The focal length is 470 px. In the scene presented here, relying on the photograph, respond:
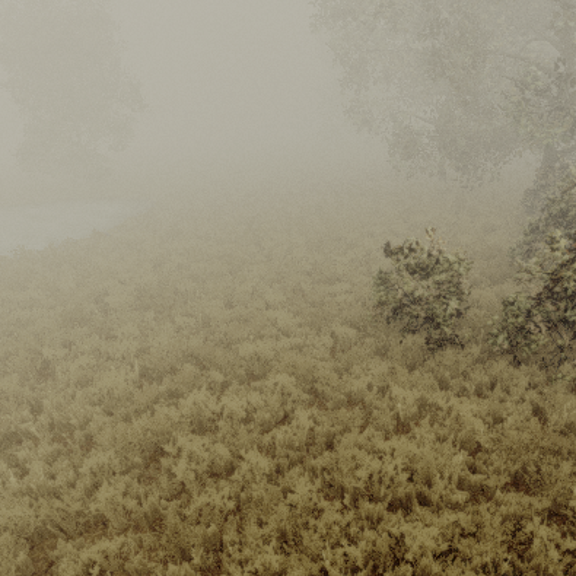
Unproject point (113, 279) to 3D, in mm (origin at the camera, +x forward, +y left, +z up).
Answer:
(14887, 5163, 168)

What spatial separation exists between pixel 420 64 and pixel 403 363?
16.1m

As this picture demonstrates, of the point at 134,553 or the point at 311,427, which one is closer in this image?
the point at 134,553

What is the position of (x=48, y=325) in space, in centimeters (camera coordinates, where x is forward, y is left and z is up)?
(1187, 563, -98)

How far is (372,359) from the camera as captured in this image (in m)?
9.23

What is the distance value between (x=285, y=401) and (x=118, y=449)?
2609mm

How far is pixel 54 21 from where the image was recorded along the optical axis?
3151cm

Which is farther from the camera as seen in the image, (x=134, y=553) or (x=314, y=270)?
(x=314, y=270)

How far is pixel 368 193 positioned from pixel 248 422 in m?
19.8

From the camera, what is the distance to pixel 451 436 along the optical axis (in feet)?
21.4

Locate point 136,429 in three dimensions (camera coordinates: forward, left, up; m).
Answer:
(7.14, 2.25, -2.16)

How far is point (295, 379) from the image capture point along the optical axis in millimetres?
8178

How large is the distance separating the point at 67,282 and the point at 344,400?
34.6ft

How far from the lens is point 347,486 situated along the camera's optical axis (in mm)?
5735

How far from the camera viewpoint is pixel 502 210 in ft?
62.8

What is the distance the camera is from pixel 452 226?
18.6 metres

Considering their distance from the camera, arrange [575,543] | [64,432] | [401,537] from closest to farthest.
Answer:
[575,543]
[401,537]
[64,432]

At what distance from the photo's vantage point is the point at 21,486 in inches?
266

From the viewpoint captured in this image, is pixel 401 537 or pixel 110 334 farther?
pixel 110 334

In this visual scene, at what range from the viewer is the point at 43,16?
106 ft

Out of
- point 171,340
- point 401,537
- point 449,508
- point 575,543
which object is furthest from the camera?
point 171,340

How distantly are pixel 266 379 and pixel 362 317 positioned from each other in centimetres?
308
